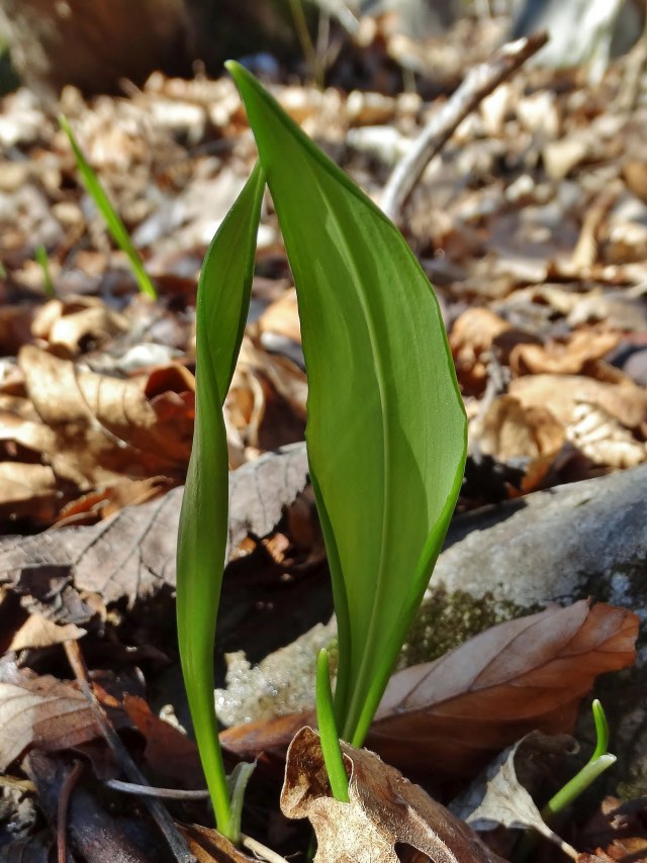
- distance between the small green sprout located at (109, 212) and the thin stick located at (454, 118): 12.0 centimeters
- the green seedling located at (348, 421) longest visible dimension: 11.6 centimeters
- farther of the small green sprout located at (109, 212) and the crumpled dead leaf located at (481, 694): The small green sprout
